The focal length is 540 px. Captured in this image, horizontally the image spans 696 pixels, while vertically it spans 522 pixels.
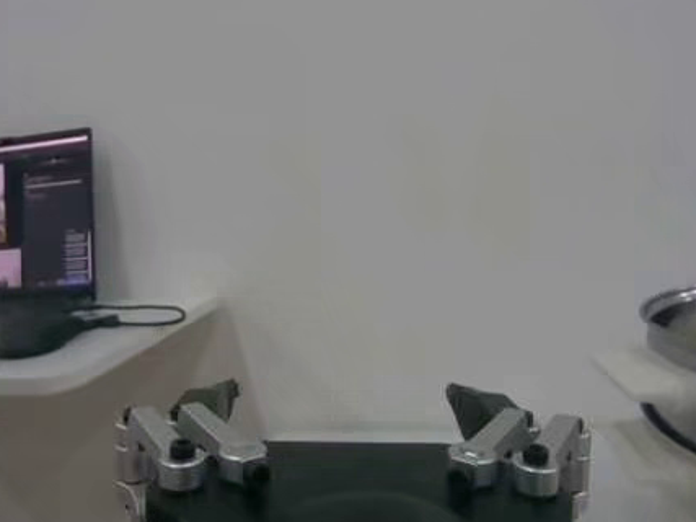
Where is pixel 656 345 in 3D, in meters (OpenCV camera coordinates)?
(0.221, 0.060, 0.394)

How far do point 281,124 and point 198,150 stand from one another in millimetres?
128

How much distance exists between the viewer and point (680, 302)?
1.544ft

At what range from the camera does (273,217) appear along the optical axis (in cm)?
74.9

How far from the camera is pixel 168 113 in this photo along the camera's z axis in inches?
29.90

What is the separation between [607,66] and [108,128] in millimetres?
682

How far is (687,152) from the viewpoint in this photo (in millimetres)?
659

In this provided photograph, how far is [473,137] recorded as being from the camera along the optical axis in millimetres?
696

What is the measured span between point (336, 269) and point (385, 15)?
1.117ft

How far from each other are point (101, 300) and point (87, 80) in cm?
33.0

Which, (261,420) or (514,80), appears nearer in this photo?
(514,80)

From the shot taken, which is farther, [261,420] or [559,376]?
[261,420]

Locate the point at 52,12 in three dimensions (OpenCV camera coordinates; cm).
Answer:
(-44.1, -37.1, 77.4)

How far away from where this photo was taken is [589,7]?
2.167 feet

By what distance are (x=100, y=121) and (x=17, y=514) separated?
67.7 centimetres

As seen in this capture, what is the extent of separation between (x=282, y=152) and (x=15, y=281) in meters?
0.44

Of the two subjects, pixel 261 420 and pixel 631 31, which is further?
pixel 261 420

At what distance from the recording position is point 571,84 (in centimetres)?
67.1

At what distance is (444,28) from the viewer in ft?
2.26

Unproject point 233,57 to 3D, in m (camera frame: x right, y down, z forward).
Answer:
(-0.159, -0.281, 0.736)

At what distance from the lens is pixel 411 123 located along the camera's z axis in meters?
0.71
